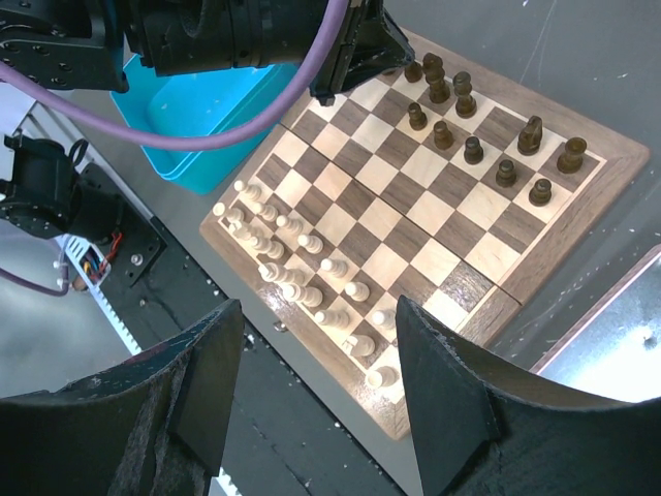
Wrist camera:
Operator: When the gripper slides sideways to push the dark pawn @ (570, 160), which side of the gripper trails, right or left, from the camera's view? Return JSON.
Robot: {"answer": "left"}
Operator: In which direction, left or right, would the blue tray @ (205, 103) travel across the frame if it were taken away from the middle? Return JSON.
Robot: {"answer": "left"}
